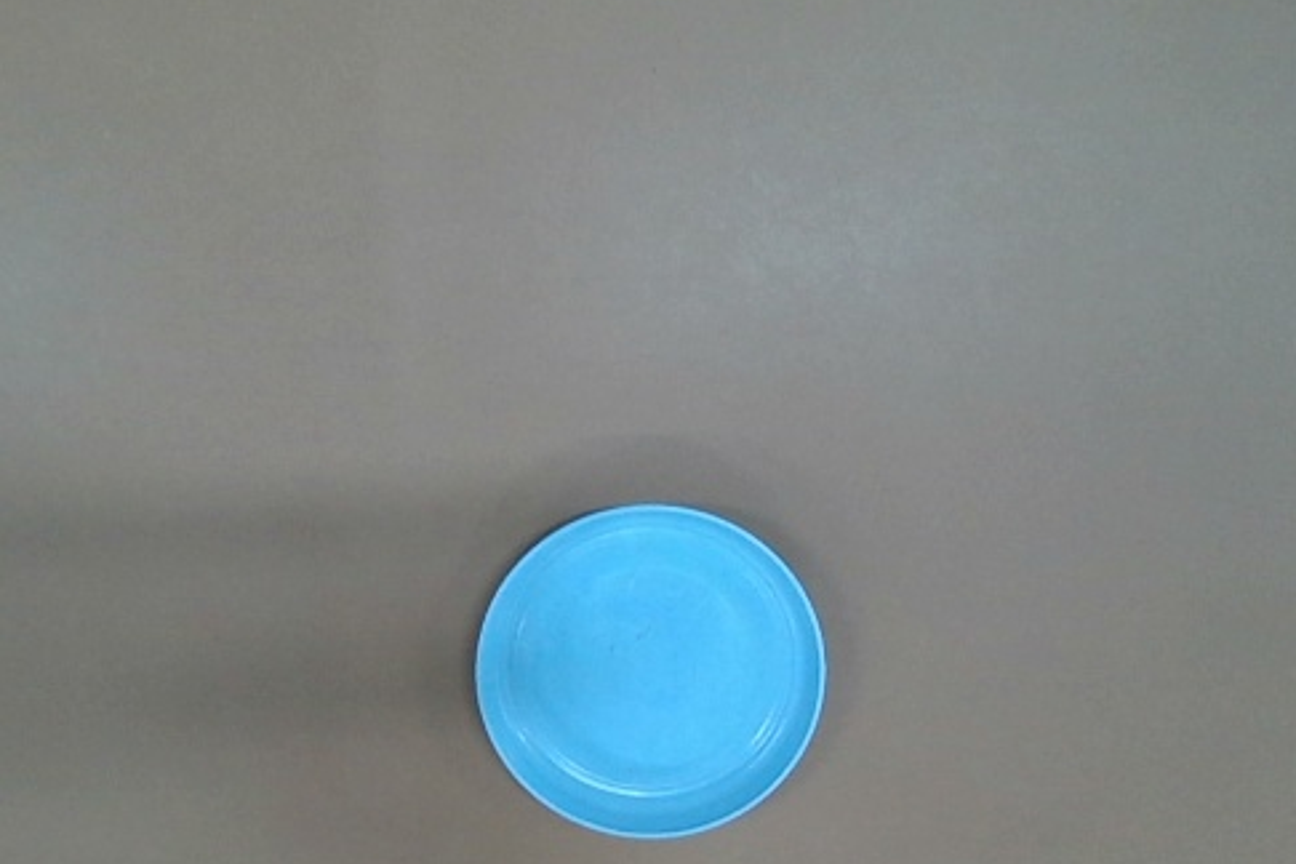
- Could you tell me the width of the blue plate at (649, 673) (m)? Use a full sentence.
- The width of the blue plate at (649, 673) is 0.195 m.
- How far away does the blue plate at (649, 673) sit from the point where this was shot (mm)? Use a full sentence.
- The range from the camera to the blue plate at (649, 673) is 600 mm.
